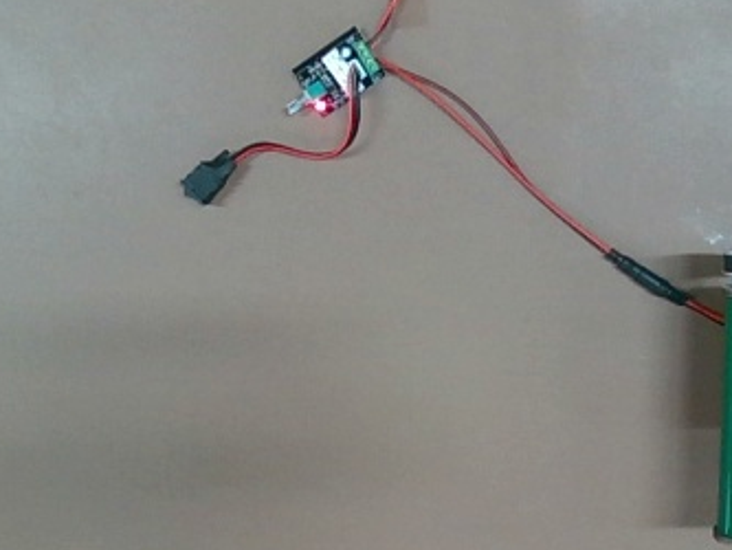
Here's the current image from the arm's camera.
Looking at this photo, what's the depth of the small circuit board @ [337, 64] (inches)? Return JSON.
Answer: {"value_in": 21.5}
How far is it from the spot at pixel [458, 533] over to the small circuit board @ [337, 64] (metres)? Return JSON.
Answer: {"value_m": 0.325}
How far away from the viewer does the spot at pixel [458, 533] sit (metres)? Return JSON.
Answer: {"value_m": 0.587}
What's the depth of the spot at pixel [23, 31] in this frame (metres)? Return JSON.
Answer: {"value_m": 0.582}
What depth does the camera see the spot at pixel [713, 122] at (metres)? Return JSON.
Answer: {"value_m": 0.530}
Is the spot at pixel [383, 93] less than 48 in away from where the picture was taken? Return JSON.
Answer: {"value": true}
